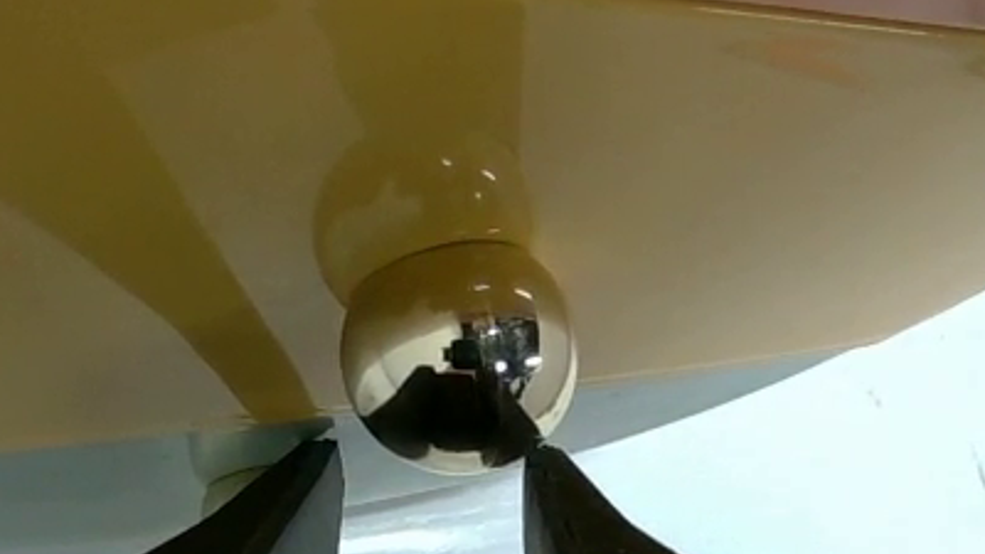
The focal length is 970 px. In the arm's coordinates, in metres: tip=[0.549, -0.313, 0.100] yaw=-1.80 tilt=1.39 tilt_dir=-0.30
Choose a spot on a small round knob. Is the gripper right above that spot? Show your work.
Small round knob: pixel (459, 348)
Going straight down, the gripper lands at: (421, 470)
Error right in the image: about -0.019 m, ignoring height (the point only appears right of the landing spot because of the viewpoint)
Error up in the image: about -0.014 m, ignoring height (the point only appears above the landing spot because of the viewpoint)
Image right, in the arm's axes = (cos(yaw), sin(yaw)) = (cos(-1.80), sin(-1.80)) = (-0.227, -0.974)
Image up, in the arm's axes = (-sin(yaw), cos(yaw)) = (0.974, -0.227)
Move = error right * image right + error up * image up = -0.019 * (-0.227, -0.974) + (-0.014) * (0.974, -0.227) = (-0.009, 0.022) m
New position = tip + move = (0.549, -0.313) + (-0.009, 0.022) = (0.540, -0.291) m
Length of the move = sqrt((-0.009)^2 + 0.022^2) = 0.024 m
Lined up (within 0.02 m)? 0.024 >= 0.02, so no
